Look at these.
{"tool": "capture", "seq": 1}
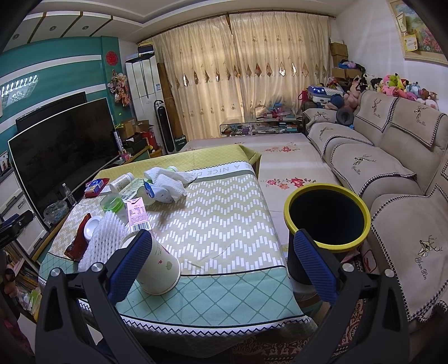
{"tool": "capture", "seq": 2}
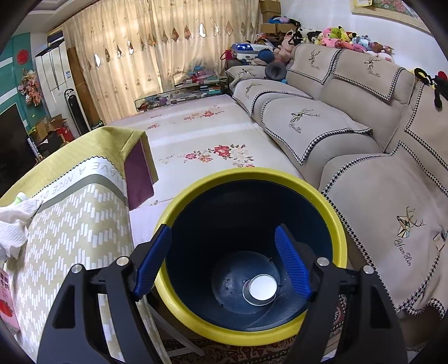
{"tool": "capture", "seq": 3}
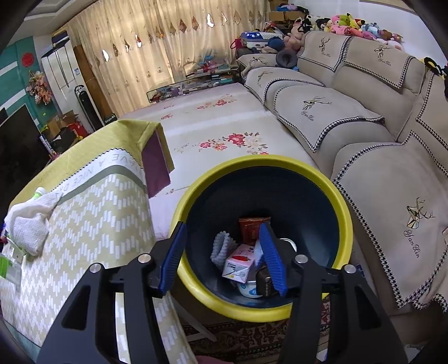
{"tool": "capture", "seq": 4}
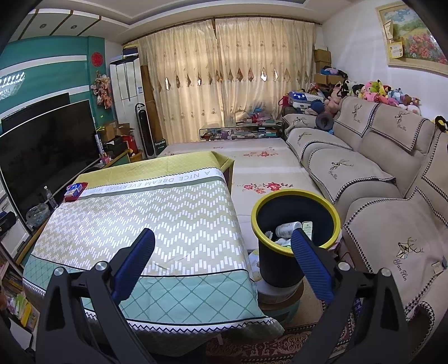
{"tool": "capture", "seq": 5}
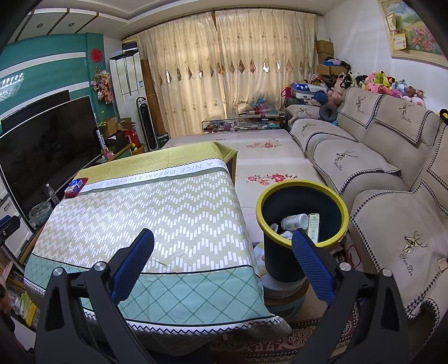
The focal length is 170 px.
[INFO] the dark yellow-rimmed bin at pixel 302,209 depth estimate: 0.487 m
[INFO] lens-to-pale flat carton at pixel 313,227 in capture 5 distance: 0.402 m
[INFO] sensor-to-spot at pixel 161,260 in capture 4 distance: 0.269 m
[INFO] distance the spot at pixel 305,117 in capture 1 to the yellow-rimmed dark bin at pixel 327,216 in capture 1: 2.103 m
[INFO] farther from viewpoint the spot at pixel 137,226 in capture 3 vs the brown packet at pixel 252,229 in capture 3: the brown packet at pixel 252,229 in capture 3
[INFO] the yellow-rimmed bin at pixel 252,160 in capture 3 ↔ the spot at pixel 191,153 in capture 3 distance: 0.897 m
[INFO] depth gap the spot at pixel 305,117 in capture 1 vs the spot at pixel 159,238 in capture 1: 1.775 m
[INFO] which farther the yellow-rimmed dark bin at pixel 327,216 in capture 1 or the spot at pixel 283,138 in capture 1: the spot at pixel 283,138 in capture 1
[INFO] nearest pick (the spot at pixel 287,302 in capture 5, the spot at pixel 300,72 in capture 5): the spot at pixel 287,302 in capture 5
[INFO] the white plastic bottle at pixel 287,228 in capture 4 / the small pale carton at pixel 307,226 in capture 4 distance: 0.064 m
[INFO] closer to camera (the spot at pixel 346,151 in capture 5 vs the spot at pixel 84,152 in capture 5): the spot at pixel 346,151 in capture 5
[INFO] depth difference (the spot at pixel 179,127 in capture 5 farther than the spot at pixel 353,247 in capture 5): 2.253 m
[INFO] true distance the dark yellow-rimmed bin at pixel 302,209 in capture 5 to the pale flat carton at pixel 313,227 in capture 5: 0.092 m
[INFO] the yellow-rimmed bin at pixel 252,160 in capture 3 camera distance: 0.269 m
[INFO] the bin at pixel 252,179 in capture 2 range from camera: 0.260 m
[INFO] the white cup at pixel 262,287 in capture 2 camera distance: 0.276 m
